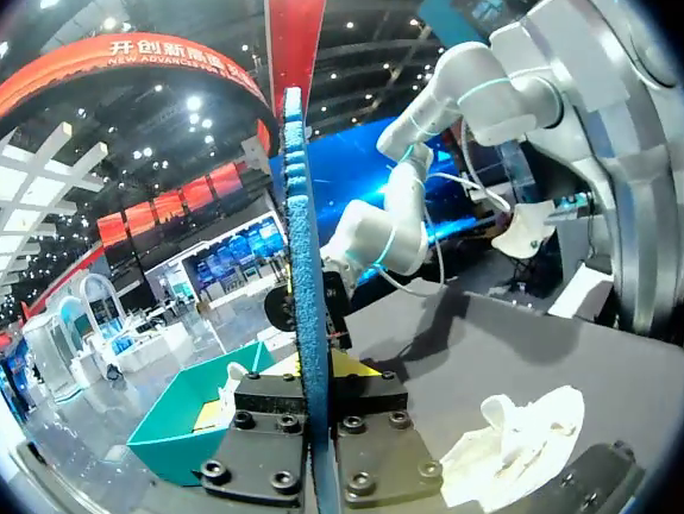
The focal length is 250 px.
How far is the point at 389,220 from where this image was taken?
0.457 metres

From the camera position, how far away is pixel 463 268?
285.0cm

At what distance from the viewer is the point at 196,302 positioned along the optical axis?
5.672 metres

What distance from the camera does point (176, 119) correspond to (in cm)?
377.9

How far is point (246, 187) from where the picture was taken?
6225mm

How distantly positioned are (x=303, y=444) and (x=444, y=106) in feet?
1.733

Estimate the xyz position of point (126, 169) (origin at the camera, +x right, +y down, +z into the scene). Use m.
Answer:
(-5.023, -2.083, 4.018)

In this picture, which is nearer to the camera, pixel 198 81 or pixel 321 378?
pixel 321 378

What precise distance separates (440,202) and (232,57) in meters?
4.538

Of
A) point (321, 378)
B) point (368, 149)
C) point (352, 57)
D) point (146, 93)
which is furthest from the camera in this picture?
point (352, 57)

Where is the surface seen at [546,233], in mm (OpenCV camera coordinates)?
(1602, -183, 1480)

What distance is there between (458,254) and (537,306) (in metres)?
1.909

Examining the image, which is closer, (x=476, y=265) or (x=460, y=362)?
(x=460, y=362)

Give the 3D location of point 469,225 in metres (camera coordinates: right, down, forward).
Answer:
(1.462, -0.362, 2.617)

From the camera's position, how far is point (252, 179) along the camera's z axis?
626.5 centimetres

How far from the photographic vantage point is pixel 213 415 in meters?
0.531

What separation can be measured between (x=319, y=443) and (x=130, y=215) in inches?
296.30

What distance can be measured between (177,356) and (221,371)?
462.2 cm

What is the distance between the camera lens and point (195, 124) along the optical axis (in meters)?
4.262

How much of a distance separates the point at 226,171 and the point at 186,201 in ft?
4.505

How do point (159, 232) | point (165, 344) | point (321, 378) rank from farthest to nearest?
point (159, 232) → point (165, 344) → point (321, 378)

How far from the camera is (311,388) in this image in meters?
0.069
